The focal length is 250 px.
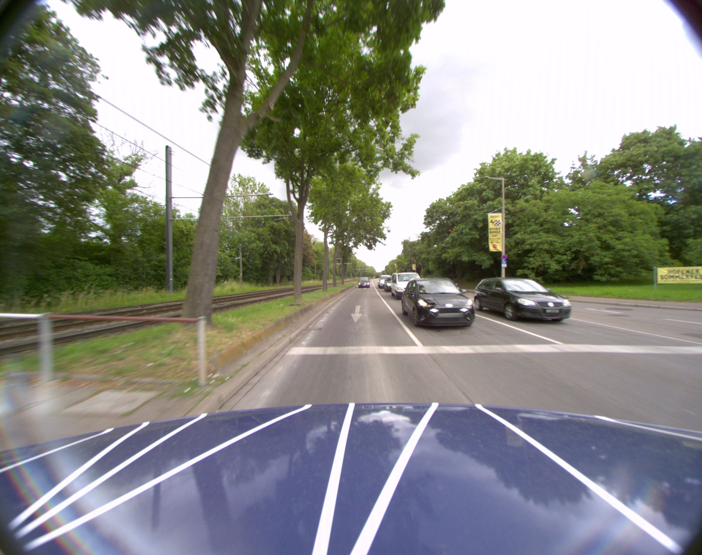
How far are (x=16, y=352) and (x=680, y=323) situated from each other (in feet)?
61.3

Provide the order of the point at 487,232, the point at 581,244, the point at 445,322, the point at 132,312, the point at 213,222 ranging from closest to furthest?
the point at 213,222 → the point at 445,322 → the point at 132,312 → the point at 581,244 → the point at 487,232

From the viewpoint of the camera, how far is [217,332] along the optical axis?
18.4 feet

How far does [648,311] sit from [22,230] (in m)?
27.5

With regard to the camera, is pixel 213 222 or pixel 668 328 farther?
pixel 668 328

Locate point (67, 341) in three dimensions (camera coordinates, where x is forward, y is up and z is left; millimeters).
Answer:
(6549, -1633, 7578)

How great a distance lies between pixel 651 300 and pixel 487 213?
1423 centimetres

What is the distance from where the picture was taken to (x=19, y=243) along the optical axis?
34.7ft

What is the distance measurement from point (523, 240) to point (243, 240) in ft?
106

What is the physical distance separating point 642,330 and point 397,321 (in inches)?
282

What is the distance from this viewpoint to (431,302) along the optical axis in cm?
707

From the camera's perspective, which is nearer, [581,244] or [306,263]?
[581,244]

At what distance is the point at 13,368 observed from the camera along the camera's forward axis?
435 cm

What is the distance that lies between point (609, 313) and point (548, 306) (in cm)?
577

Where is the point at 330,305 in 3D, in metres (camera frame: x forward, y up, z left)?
(13.34, -1.38, 1.18)

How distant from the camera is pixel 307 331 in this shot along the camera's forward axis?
774 cm

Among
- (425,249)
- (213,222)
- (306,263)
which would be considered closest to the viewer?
(213,222)

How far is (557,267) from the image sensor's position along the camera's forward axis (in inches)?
827

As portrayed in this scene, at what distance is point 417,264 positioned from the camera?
75.5 metres

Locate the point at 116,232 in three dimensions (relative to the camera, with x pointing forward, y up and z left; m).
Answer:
(16.83, 3.23, 16.10)

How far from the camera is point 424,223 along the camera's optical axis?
40725mm

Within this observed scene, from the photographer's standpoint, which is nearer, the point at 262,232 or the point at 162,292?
the point at 162,292

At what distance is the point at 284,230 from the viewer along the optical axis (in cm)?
3546
